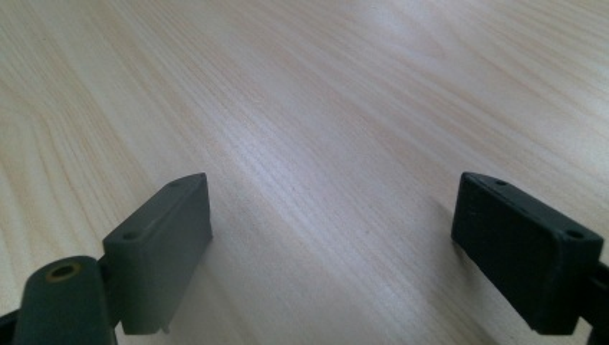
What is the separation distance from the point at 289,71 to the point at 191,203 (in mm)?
84

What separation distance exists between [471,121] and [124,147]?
139mm

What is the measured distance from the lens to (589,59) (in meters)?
0.142

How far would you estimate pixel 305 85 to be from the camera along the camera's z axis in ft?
0.446

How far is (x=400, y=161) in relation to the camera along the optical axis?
11.7 cm

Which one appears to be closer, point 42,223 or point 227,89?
point 42,223

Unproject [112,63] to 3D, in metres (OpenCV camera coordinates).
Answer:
(-0.088, -0.050, 0.143)

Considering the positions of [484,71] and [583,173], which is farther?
[484,71]

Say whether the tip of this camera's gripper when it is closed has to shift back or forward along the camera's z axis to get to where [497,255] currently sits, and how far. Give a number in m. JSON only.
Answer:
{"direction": "back", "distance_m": 0.039}

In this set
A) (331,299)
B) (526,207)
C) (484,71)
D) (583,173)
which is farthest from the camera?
(484,71)

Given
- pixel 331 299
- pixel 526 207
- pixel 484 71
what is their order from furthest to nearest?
pixel 484 71, pixel 331 299, pixel 526 207

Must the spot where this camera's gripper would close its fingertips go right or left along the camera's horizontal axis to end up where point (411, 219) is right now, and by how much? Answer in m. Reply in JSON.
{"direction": "right", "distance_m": 0.028}

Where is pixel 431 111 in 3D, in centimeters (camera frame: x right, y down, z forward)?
(5.3, -2.5, 12.9)

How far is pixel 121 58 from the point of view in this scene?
14.5cm

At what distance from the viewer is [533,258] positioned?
6.2cm

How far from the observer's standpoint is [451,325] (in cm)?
9.1

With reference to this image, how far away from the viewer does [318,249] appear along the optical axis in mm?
102

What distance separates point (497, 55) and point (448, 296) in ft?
0.374

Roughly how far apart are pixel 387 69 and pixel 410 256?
0.083 metres

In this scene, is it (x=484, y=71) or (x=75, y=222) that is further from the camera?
(x=484, y=71)

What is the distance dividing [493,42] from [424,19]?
0.113 ft

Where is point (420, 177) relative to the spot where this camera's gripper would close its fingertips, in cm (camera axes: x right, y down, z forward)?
(3.4, -0.5, 0.2)

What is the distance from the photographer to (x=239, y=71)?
0.140m

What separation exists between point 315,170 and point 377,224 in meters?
0.029

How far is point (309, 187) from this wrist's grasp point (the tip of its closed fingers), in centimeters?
0.7

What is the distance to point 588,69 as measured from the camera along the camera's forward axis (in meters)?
0.139

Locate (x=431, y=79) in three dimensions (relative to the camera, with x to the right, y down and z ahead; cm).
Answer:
(5.6, -4.1, 13.7)
